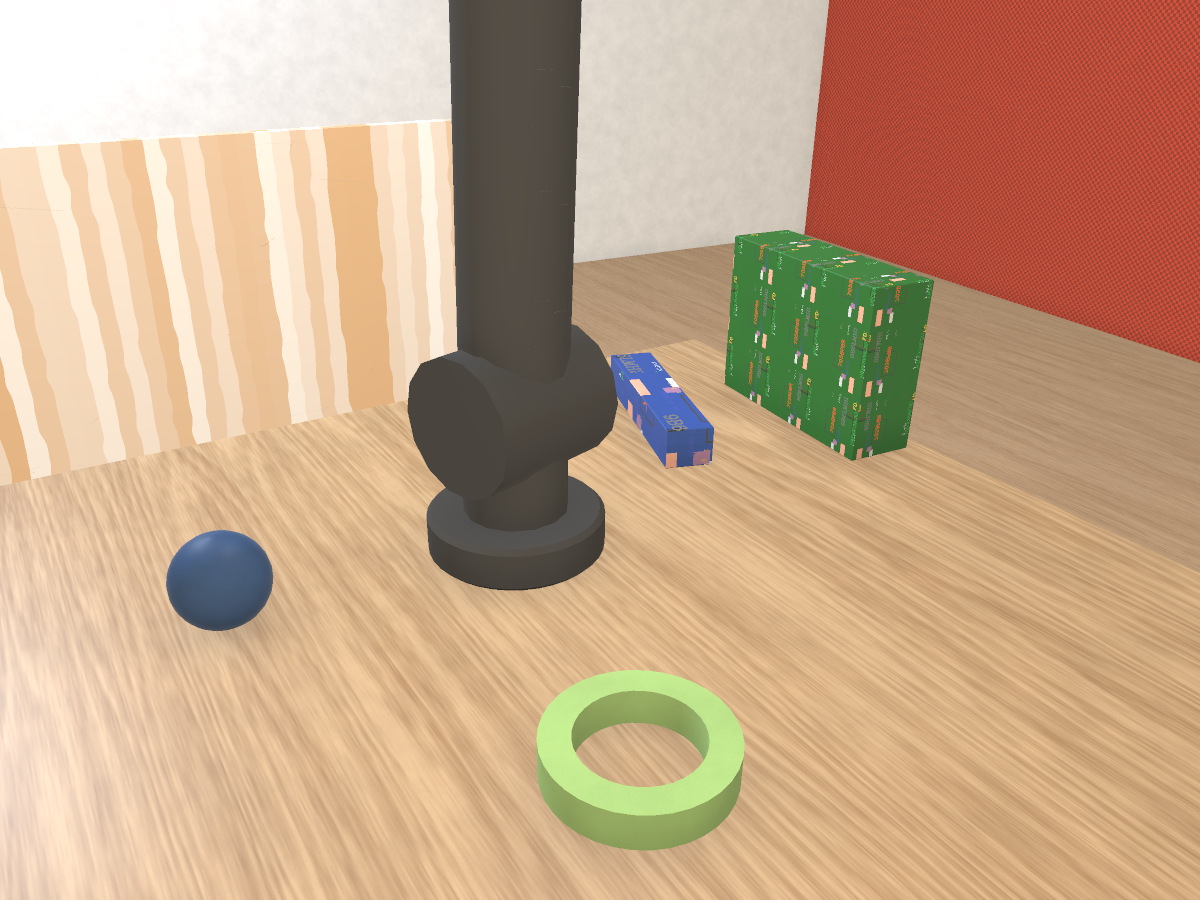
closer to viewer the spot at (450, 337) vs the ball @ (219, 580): ball @ (219, 580)
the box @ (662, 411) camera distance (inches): 35.8
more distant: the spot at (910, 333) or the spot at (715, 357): spot at (715, 357)
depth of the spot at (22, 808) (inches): 20.2
